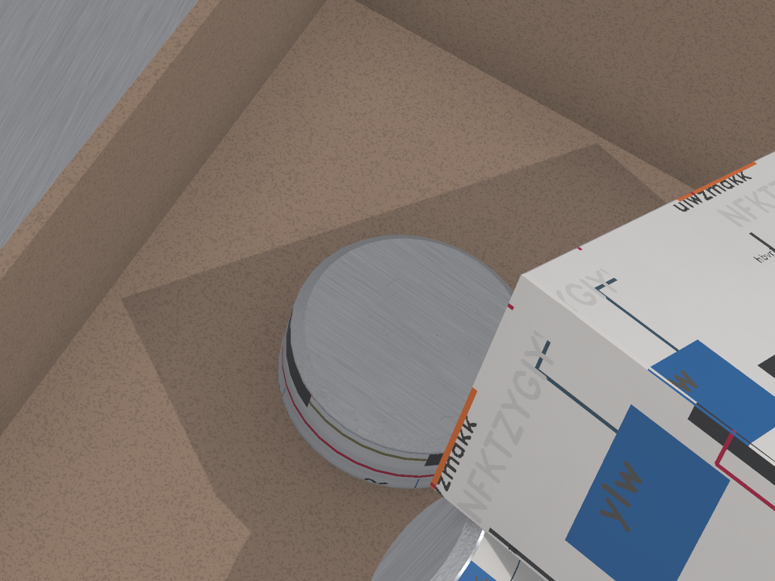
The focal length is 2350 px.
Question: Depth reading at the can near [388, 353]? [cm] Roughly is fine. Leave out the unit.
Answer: 78

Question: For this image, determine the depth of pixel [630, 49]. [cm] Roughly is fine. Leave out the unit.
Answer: 85

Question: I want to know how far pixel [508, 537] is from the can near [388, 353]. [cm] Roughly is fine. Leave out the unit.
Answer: 12

